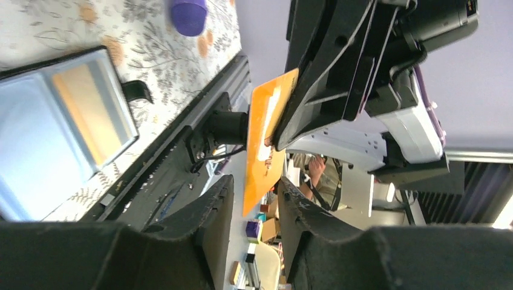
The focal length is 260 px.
**If a fog effect that thickens with distance were added to this image, which of the purple cylinder near (186, 25) or the thin orange-yellow plastic credit card near (271, 93) would stay more clearly visible?**
the thin orange-yellow plastic credit card

**Making a collage where they overlap and the real depth order is kept, which of the purple cylinder near (186, 25) or the thin orange-yellow plastic credit card near (271, 93) goes in front?**
the thin orange-yellow plastic credit card

**With the camera turned upside down around its lens axis, which side of the thin orange-yellow plastic credit card near (271, 93) would the purple cylinder near (186, 25) be on, right or left?**
right

**Which direction, right or left, in the camera's frame, would you tell someone to slide the gripper so it sits level with the purple cylinder near (186, 25) side to side?**
left

